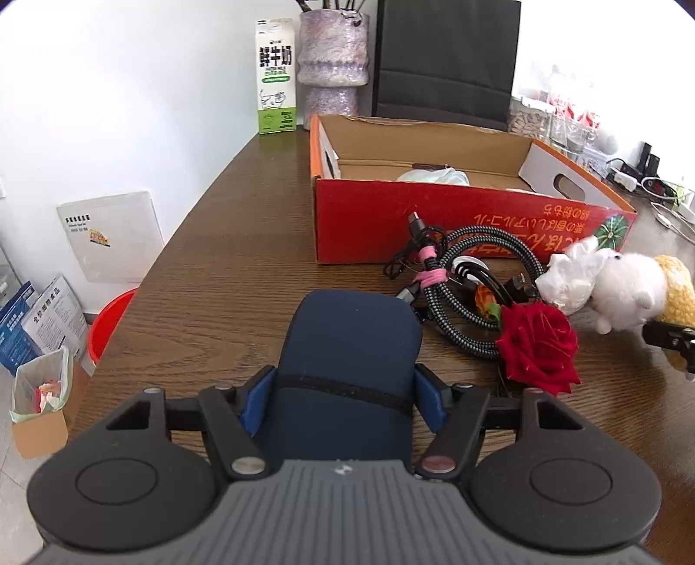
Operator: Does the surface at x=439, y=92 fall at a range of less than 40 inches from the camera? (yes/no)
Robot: yes
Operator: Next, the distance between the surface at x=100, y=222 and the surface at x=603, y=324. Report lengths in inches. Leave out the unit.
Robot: 44.3
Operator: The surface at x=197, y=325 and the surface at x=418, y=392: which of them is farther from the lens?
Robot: surface at x=197, y=325
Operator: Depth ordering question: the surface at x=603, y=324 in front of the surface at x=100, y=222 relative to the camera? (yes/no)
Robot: yes
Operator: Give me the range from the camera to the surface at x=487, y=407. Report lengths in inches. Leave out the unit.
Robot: 3.4
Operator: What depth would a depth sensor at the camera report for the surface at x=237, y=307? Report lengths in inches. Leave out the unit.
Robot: 8.4
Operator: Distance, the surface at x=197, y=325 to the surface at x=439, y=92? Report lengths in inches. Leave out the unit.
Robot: 21.4
